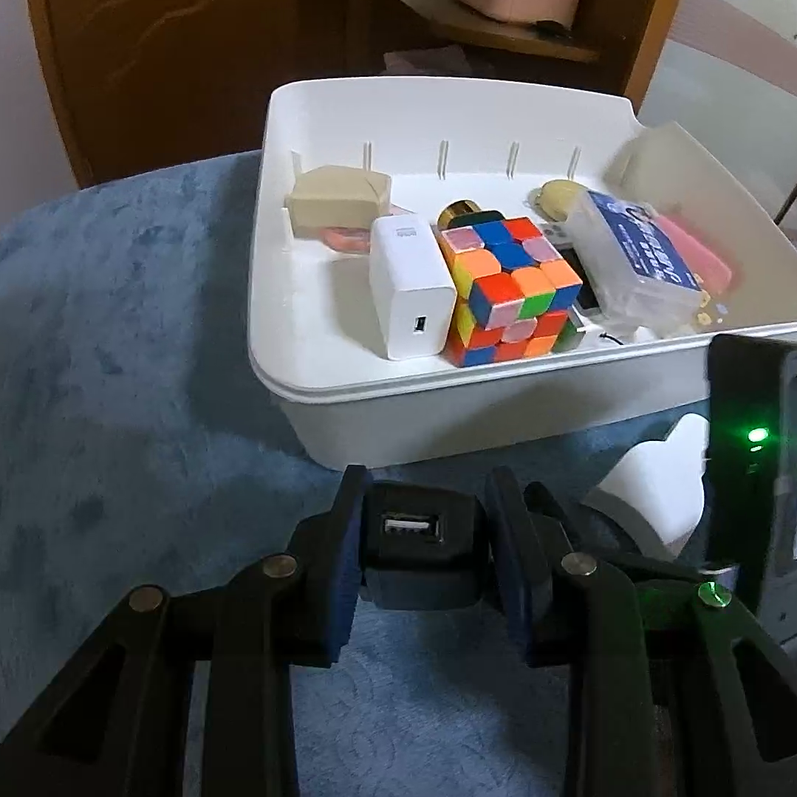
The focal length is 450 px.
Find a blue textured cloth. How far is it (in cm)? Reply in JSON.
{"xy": [92, 386], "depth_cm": 20.0}
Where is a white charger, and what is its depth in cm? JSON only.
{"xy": [411, 290], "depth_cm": 19.4}
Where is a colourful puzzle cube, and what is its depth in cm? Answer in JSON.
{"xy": [510, 290], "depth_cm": 19.8}
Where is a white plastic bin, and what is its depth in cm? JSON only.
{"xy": [498, 394], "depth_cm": 15.1}
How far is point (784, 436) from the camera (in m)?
0.07
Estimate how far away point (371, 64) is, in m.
1.00
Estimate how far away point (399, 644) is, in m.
0.16
